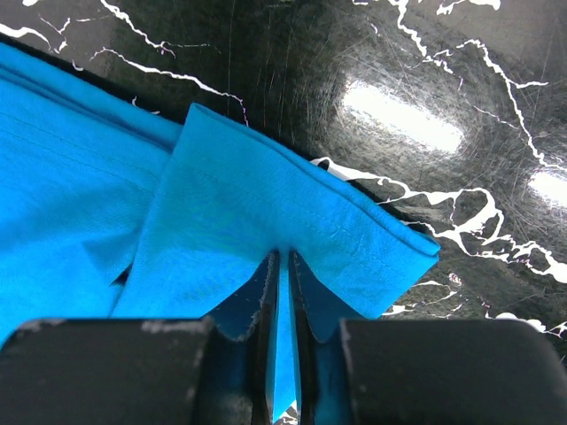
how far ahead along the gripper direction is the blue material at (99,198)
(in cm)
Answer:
1.5 cm
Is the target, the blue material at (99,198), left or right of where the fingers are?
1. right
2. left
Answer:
2
